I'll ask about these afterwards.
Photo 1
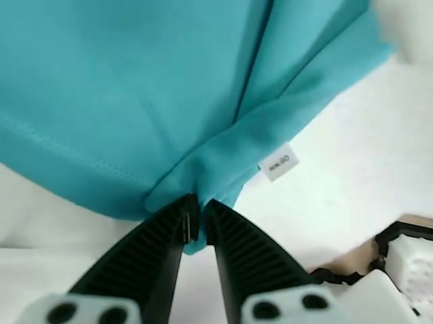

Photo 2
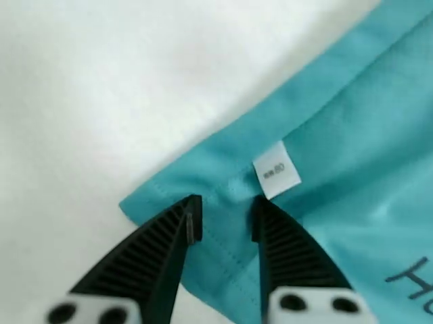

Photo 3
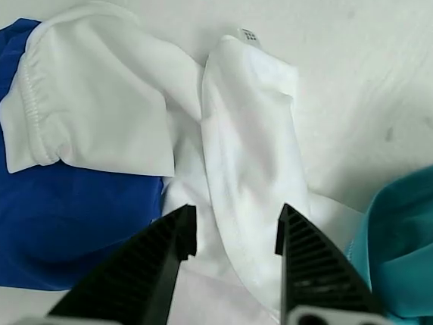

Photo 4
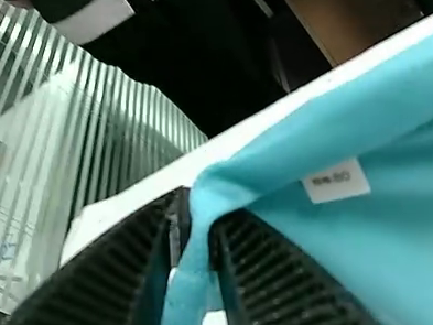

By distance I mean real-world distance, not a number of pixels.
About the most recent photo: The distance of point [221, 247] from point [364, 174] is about 5 cm.
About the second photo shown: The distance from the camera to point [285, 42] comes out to 11 cm.
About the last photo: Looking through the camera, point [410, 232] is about 14 cm away.
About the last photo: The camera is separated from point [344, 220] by 14 cm.
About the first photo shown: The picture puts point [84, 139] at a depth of 13 cm.
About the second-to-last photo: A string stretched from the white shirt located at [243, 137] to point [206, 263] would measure 9 cm.
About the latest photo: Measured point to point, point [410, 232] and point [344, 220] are 2 cm apart.
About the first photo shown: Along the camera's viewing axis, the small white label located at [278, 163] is 15 cm out.
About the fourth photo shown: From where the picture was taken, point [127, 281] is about 10 cm away.
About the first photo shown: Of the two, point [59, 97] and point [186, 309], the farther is point [186, 309].
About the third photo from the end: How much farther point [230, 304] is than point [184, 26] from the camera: 3 cm.
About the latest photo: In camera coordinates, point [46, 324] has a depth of 9 cm.
